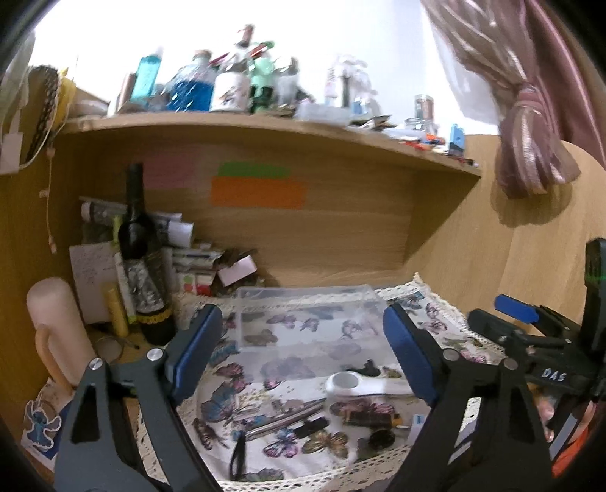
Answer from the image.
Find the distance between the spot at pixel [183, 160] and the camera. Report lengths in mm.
approx. 408 millimetres
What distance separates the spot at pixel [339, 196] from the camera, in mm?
approx. 531 millimetres
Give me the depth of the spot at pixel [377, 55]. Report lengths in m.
approx. 0.452 metres
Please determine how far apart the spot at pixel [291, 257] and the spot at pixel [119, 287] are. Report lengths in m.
approx. 0.375 metres
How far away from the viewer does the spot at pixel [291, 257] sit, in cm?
approx. 54.3 centimetres
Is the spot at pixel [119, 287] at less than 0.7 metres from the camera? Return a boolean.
true
